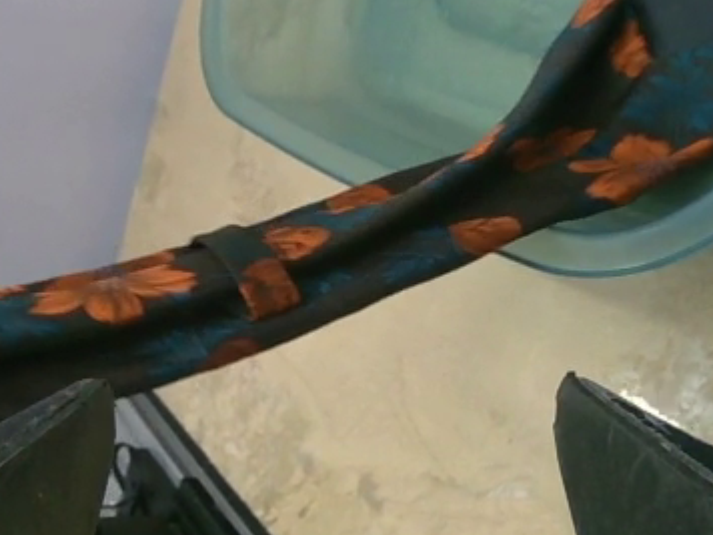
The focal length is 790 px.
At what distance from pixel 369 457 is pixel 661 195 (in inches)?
8.12

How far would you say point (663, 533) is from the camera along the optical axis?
3.89 inches

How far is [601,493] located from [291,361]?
0.359m

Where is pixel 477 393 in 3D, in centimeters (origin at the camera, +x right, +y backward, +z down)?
(5.4, -35.4, 5.7)

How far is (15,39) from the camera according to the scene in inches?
25.01

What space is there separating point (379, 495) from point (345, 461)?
0.033 meters

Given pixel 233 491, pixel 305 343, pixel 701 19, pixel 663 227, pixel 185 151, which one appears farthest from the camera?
pixel 185 151

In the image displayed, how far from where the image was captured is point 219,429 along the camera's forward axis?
52.9cm

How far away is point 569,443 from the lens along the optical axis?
138 millimetres

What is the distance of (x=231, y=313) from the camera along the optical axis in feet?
0.692

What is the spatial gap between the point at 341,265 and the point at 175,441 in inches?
15.46

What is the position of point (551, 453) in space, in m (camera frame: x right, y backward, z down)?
(0.079, -0.319, 0.076)

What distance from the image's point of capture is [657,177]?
0.862 feet

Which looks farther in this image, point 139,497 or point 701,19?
point 139,497

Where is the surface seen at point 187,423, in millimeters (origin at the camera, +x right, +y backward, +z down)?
(-123, -564, 113)

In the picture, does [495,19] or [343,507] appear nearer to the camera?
[495,19]

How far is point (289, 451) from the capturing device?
46.1cm

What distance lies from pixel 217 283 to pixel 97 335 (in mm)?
33

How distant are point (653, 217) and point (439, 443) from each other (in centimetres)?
18.6

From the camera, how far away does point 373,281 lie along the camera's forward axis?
22.2cm

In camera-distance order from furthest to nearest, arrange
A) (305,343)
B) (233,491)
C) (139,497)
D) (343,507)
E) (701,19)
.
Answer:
1. (139,497)
2. (233,491)
3. (305,343)
4. (343,507)
5. (701,19)

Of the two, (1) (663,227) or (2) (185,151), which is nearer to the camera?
(1) (663,227)

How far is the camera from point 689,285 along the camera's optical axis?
283 mm
